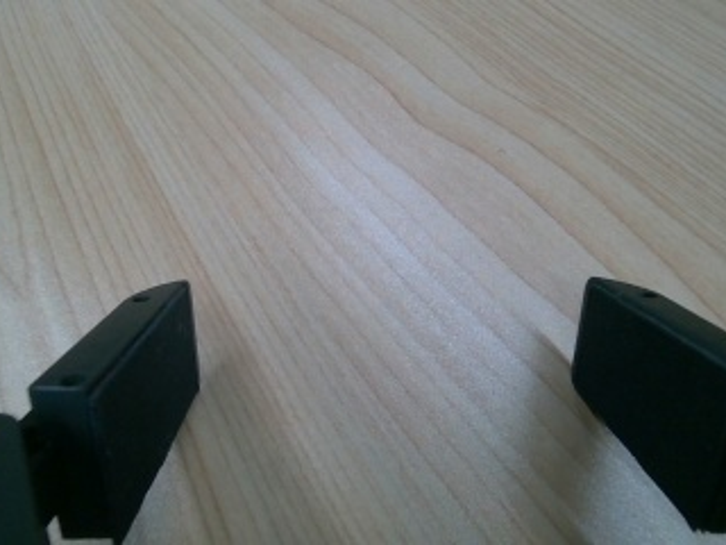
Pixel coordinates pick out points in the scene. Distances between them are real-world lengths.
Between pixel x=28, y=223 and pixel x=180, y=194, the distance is 37 mm.
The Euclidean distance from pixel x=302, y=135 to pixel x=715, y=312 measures 109 mm.
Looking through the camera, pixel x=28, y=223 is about 117 mm away.
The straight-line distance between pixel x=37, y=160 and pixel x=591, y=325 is 138 mm.
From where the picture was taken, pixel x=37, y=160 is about 127 mm away.
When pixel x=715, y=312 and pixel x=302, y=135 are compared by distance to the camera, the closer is pixel x=715, y=312.
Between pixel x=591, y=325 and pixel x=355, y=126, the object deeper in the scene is pixel x=355, y=126.
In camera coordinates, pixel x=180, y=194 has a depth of 124 mm.
